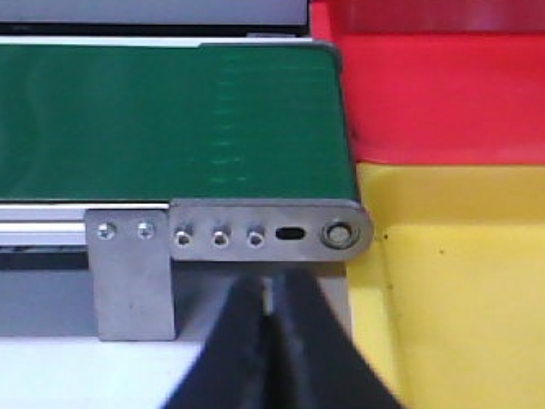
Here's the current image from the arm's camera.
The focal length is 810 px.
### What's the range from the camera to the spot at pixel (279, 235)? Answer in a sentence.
The spot at pixel (279, 235) sits about 32.6 centimetres away.

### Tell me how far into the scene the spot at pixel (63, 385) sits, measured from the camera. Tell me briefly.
Around 33.9 centimetres.

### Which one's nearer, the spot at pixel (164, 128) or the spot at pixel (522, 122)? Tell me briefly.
The spot at pixel (164, 128), by the look of it.

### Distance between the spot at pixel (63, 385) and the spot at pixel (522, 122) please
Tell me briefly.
Looks like 32.1 centimetres.

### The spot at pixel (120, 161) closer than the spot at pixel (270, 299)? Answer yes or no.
no

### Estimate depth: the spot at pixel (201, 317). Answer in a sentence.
I'd say 37.0 centimetres.

